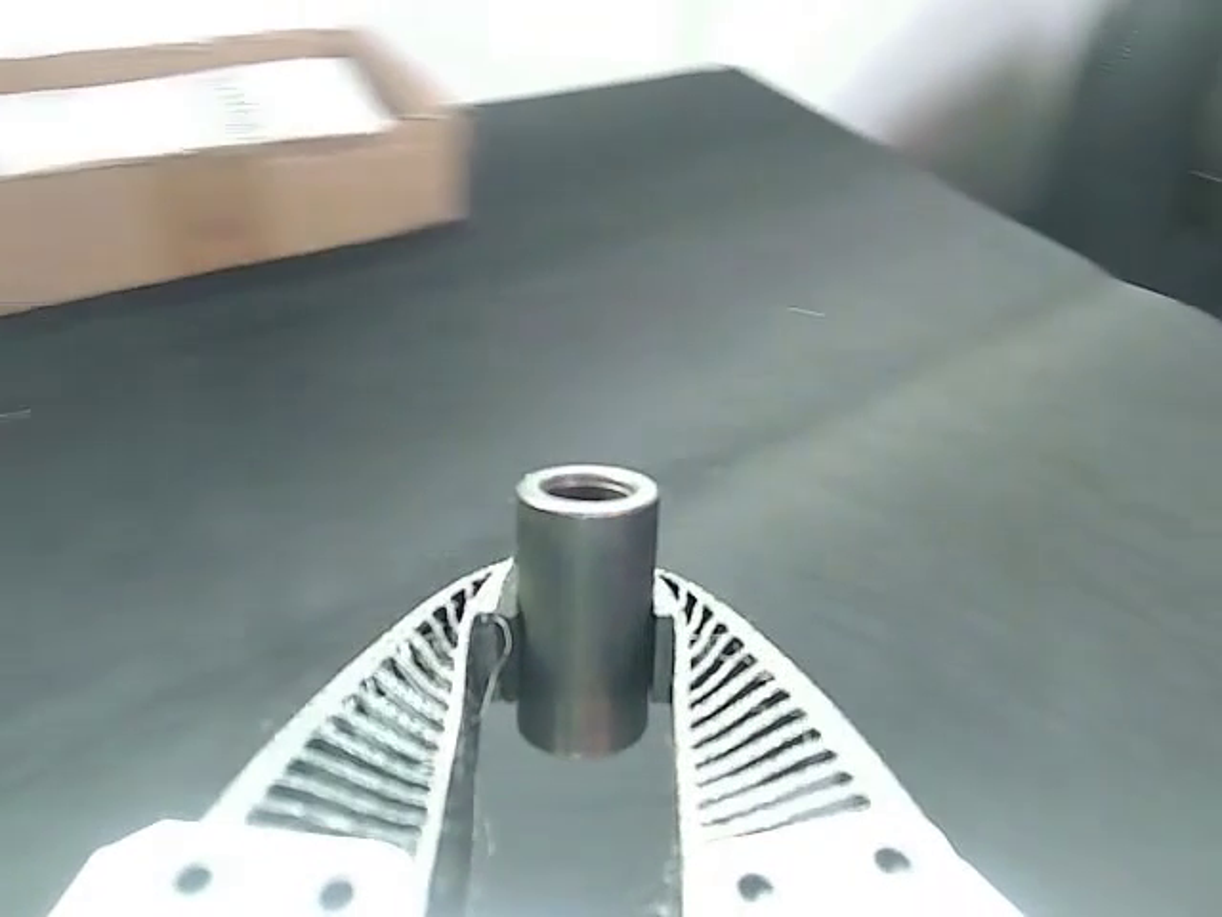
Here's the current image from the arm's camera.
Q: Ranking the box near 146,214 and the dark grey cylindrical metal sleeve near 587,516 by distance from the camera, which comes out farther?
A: box
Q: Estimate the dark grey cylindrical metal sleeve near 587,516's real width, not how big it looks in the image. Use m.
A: 0.019
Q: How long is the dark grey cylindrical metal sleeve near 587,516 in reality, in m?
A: 0.042
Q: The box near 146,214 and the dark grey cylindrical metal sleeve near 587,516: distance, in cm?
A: 33.5
